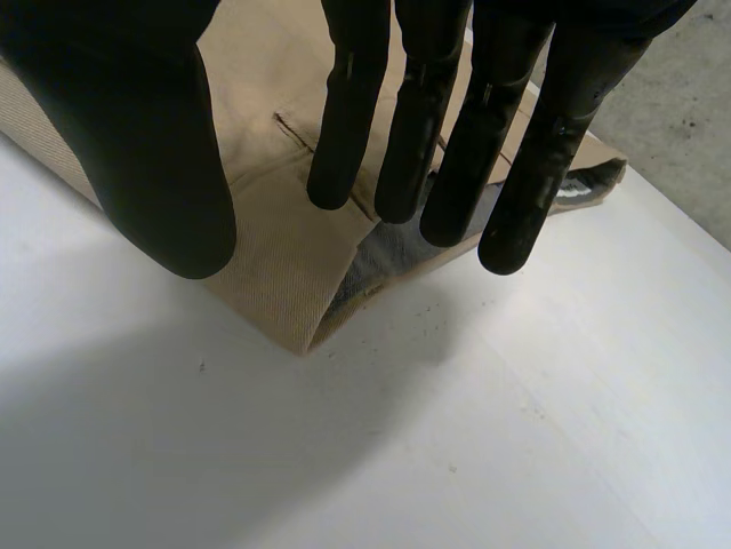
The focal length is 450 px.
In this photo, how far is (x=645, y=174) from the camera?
1.915 feet

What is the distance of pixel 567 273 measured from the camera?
0.328m

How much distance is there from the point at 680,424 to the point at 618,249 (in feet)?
0.576

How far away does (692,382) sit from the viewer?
30.6 cm

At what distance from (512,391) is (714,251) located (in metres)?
0.435

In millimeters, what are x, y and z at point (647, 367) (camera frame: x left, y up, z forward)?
(-188, -64, 293)

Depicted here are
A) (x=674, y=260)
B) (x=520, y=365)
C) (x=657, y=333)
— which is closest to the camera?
(x=520, y=365)

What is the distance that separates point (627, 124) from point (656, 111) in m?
0.033

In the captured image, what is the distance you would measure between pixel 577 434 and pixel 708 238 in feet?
1.419

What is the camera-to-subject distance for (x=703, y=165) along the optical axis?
54.3 centimetres

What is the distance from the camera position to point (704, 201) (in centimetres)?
55.0

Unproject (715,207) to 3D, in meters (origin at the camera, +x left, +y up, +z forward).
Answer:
(-0.433, 0.077, 0.544)

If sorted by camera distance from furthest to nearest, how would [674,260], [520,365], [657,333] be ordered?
1. [674,260]
2. [657,333]
3. [520,365]

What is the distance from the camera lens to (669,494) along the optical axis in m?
0.237

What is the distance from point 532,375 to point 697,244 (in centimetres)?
39.5

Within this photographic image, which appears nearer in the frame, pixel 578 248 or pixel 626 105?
pixel 578 248

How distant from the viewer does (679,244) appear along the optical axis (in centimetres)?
48.2

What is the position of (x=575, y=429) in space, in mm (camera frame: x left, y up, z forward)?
(-112, -83, 235)

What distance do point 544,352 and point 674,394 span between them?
10.7cm

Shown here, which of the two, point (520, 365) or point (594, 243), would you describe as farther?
point (594, 243)

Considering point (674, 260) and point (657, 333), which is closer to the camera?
point (657, 333)

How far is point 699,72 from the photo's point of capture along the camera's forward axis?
1.730 feet

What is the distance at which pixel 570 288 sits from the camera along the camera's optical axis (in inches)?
12.41
